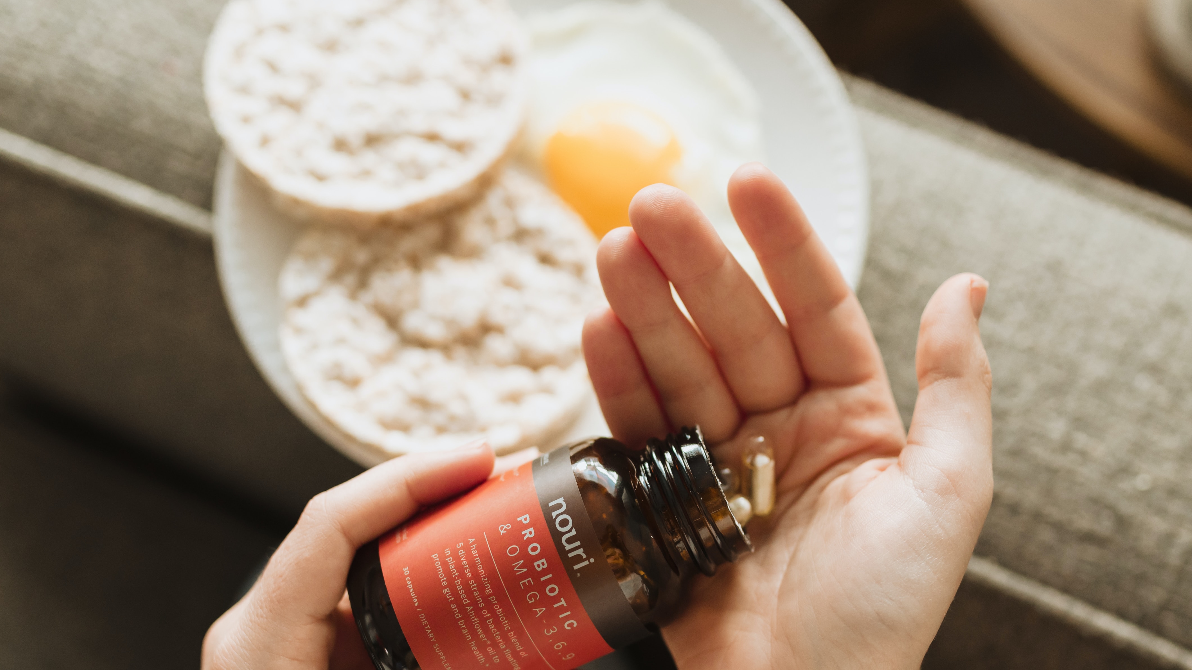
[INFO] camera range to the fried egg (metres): 0.374
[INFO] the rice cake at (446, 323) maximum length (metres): 0.098
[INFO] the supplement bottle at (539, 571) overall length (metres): 0.089
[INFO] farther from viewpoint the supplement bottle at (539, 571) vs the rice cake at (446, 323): rice cake
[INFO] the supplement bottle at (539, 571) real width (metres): 0.046
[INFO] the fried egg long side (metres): 0.121
